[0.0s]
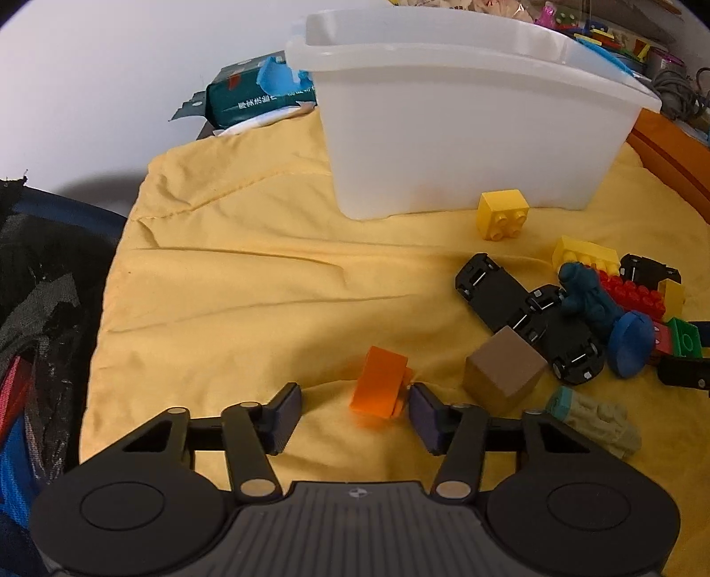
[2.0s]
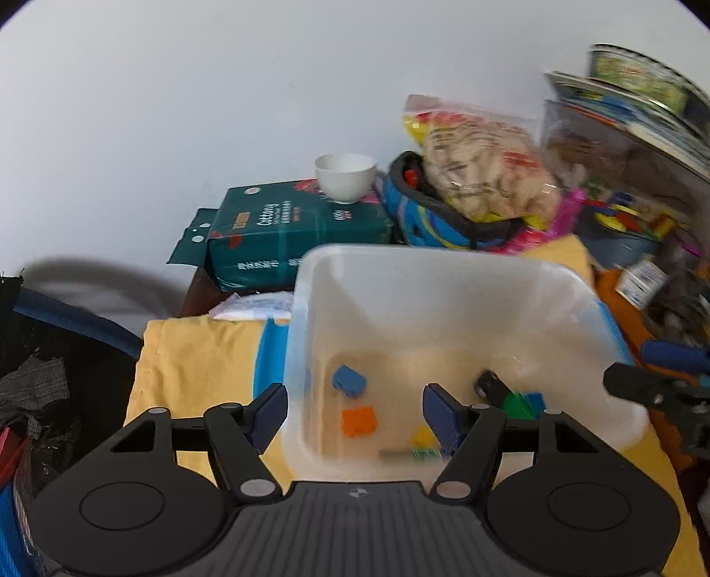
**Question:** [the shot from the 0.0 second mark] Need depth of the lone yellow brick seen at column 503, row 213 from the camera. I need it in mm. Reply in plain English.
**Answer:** 205 millimetres, roughly.

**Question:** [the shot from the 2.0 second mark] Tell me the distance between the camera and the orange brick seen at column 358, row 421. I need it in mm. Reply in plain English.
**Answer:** I'd estimate 310 millimetres.

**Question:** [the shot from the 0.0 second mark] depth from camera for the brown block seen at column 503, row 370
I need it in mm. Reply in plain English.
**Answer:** Roughly 138 millimetres from the viewpoint.

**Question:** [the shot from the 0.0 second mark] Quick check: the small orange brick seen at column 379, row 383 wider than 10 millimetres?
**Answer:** yes

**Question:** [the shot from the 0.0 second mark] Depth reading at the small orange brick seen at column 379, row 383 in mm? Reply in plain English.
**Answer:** It's 150 millimetres away.

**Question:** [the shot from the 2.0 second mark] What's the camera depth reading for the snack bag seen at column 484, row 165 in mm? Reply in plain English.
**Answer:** It's 434 millimetres away.

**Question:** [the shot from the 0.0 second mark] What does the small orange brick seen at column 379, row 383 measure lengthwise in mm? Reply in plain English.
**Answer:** It comes to about 33 millimetres.

